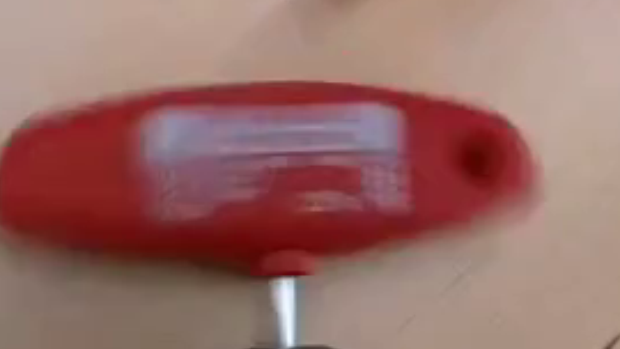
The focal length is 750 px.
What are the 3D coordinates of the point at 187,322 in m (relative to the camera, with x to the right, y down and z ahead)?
(-0.018, 0.021, 0.104)

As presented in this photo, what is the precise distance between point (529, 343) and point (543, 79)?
44 mm

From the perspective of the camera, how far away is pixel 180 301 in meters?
0.105

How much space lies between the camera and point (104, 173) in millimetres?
94

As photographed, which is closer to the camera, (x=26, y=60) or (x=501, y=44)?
(x=26, y=60)

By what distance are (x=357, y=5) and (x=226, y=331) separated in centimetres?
5.5

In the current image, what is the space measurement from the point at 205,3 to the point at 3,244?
47mm

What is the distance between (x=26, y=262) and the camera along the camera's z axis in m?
0.099

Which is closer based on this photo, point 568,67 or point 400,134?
point 400,134

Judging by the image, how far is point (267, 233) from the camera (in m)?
0.099

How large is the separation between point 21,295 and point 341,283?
1.84 inches

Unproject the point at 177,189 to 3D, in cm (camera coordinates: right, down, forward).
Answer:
(-1.7, 0.2, 9.4)

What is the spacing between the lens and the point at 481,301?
11.9 centimetres

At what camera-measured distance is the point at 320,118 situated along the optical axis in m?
0.102

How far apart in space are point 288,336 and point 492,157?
0.129 feet

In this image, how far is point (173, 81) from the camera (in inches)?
4.37

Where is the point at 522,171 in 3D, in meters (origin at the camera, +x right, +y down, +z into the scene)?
(0.031, 0.000, 0.115)

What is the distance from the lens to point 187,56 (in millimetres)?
112

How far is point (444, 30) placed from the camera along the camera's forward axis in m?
0.127
